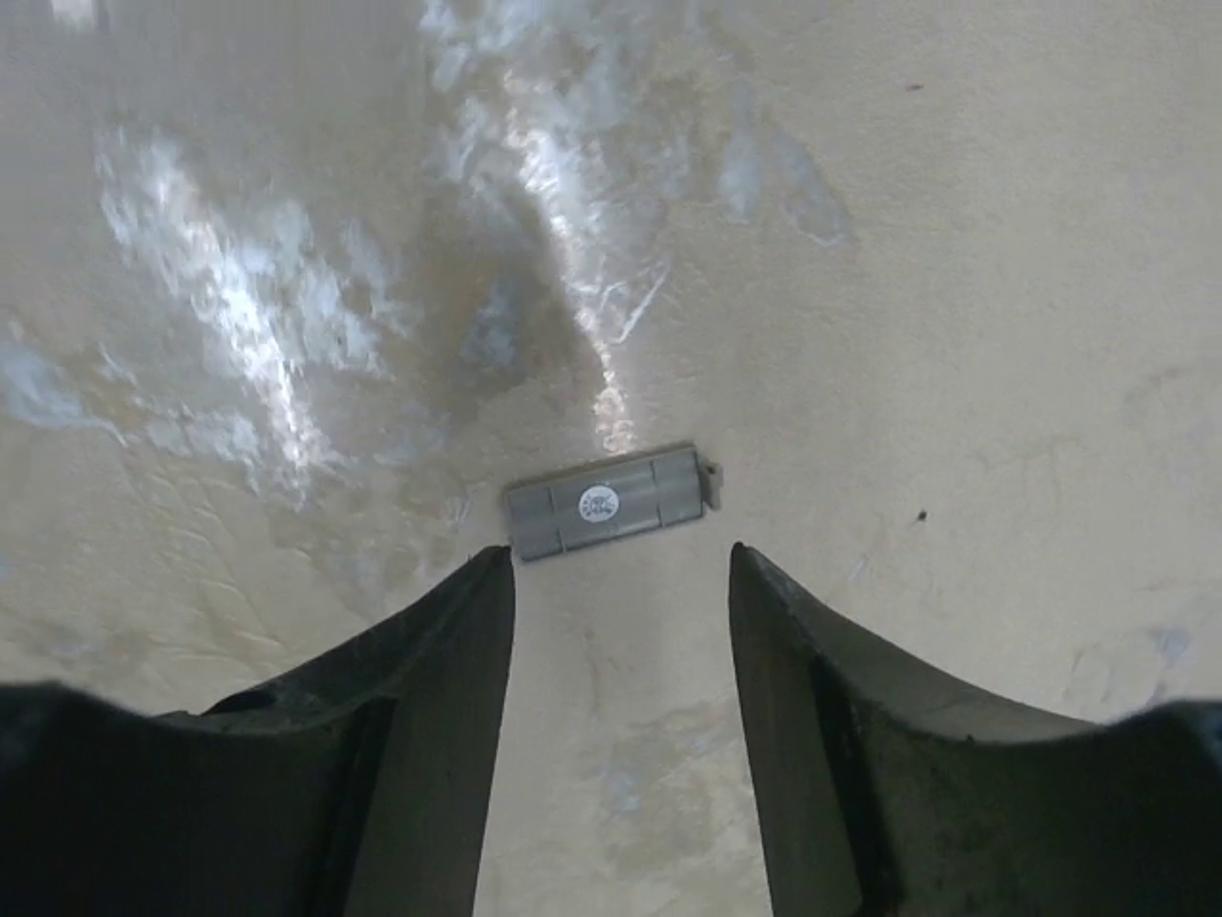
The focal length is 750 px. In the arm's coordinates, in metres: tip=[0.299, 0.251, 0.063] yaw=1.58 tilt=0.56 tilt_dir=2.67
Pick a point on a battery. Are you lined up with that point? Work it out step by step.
Battery: pixel (569, 511)
Spot straight below the gripper: (561, 459)
Offset right in the picture ≈ 0.002 m
Offset up in the picture ≈ -0.016 m
Picture right, in the arm's axes = (cos(yaw), sin(yaw)) = (cos(1.58), sin(1.58)) = (-0.009, 1.000)
Picture up, in the arm's axes = (-sin(yaw), cos(yaw)) = (-1.000, -0.009)
Move = offset right × picture right + offset up × picture up = 0.002 × (-0.009, 1.000) + (-0.016) × (-1.000, -0.009) = (0.016, 0.002) m
Goal = tip + move = (0.299, 0.251) + (0.016, 0.002) = (0.315, 0.253) m
Length of the move = √(0.016² + 0.002²) = 0.016 m
Lined up (within 0.02 m)? 0.016 < 0.02, so yes
